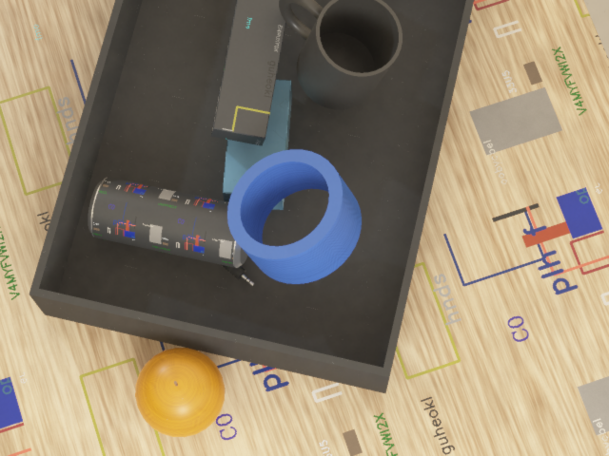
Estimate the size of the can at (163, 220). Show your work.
Physical size ~ 12.4 cm
Opposite edges: (89, 204), (232, 235)
Apparent size = sqrt((232 - 89)**2 + (235 - 204)**2) = 146 px
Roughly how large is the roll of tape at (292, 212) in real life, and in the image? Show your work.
Physical size ~ 10.9 cm
Opposite edges: (251, 166), (339, 265)
Apparent size = sqrt((339 - 251)**2 + (265 - 166)**2) = 132 px
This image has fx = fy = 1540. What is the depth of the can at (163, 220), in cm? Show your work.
Depth = focal length * physical size / apparent size = 1540 * 12.4 / 146 = 130.8 cm
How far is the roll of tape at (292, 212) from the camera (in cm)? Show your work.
Depth = focal length * physical size / apparent size = 1540 * 10.9 / 132 = 127.2 cm
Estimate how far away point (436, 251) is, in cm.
133.4
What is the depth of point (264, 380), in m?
1.304
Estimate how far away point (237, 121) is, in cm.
128.3
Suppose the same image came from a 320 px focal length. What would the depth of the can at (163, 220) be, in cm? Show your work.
Depth = focal length * physical size / apparent size = 320 * 12.4 / 146 = 27.2 cm
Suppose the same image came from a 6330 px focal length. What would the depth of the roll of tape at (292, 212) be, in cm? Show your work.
Depth = focal length * physical size / apparent size = 6330 * 10.9 / 132 = 522.7 cm
